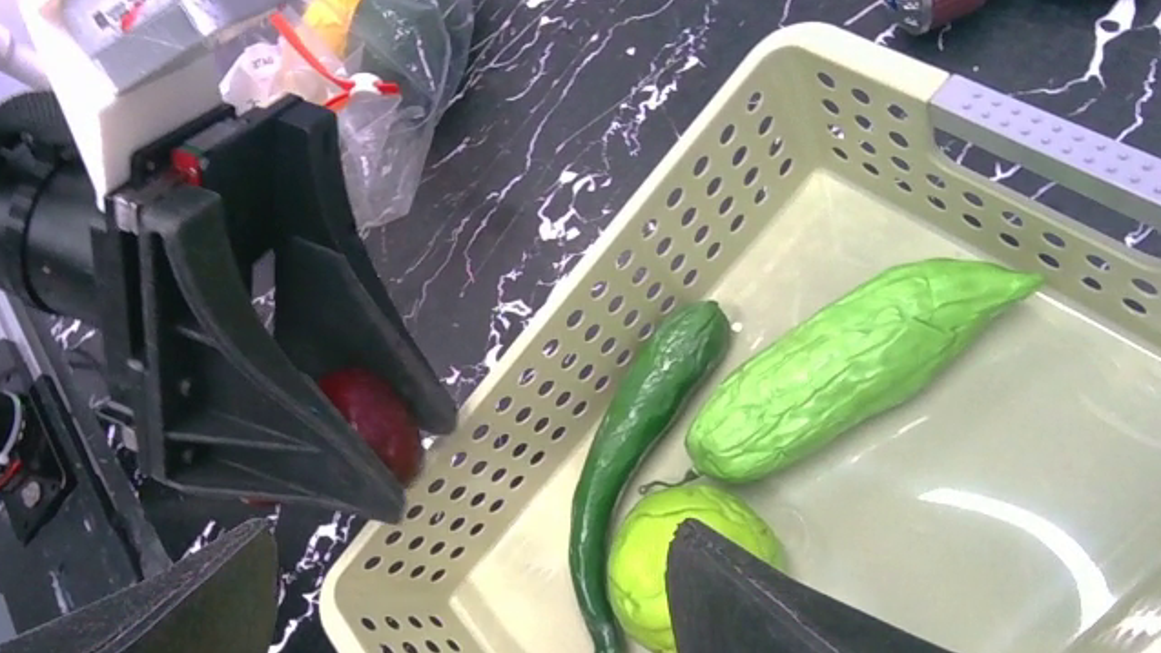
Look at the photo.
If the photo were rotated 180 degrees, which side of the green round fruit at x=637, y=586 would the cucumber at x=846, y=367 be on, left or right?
left

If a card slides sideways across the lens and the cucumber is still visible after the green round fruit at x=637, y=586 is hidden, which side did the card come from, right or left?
left

